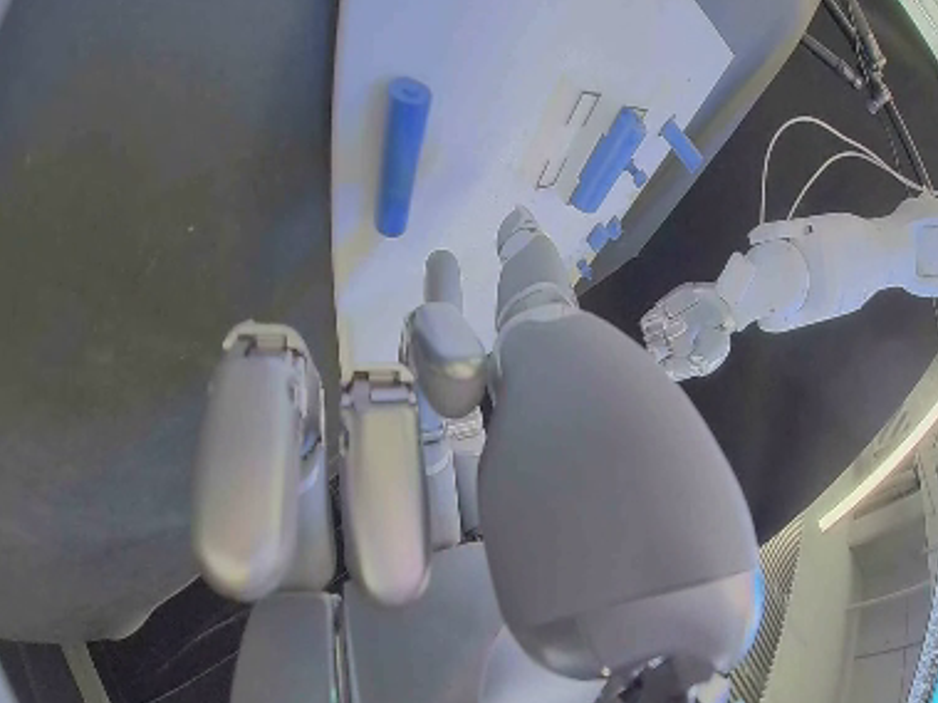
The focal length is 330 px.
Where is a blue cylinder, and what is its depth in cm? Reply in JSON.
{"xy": [409, 100], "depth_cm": 8.7}
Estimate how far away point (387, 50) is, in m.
0.082
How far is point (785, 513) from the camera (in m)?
0.922
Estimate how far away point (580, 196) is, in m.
0.209
